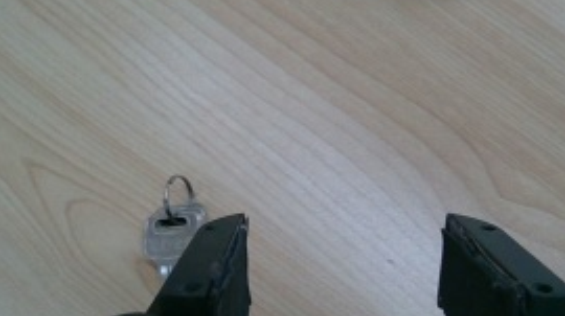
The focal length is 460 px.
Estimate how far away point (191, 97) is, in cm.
21.3
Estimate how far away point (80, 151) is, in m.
0.208
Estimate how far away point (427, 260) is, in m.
0.190
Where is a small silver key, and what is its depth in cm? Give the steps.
Position in the image: (172, 224)
Opposite edges: (149, 256), (193, 191)
Span in the image = sqrt((193 - 149)^2 + (256 - 191)^2) = 78 px
True span: about 3.3 cm
Depth = focal length * true span / span in the image = 460 * 3.3 / 78 = 19.5 cm
